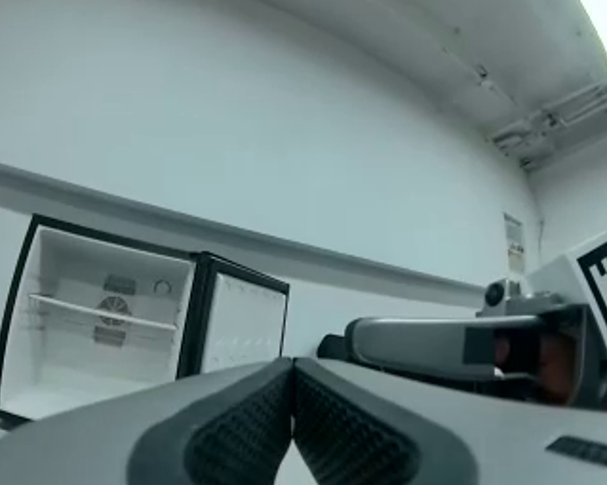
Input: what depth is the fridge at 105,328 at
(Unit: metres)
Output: 0.680 metres
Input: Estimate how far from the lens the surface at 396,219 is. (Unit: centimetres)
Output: 170.3 centimetres
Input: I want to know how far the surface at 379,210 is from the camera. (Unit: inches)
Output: 65.0 inches
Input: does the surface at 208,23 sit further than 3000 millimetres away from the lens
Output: No
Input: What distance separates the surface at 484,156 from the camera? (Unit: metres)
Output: 2.418 metres
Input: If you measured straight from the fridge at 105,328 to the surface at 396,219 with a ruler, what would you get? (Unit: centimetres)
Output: 155.1 centimetres
